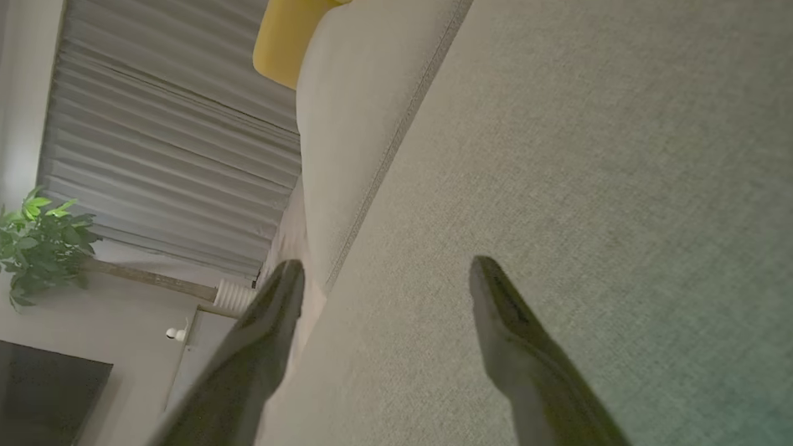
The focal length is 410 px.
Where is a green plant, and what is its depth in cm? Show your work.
Position in the image: (40, 249)
Edge pixels: (24, 306), (54, 206)
Size in the image = sqrt((54 - 24)^2 + (306 - 206)^2) = 104 px
Actual size: about 74.0 cm
Depth = focal length * actual size / size in the image = 410 * 74.0 / 104 = 291.7 cm
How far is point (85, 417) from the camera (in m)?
2.296
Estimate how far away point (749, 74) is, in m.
0.120
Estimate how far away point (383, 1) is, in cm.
78.4
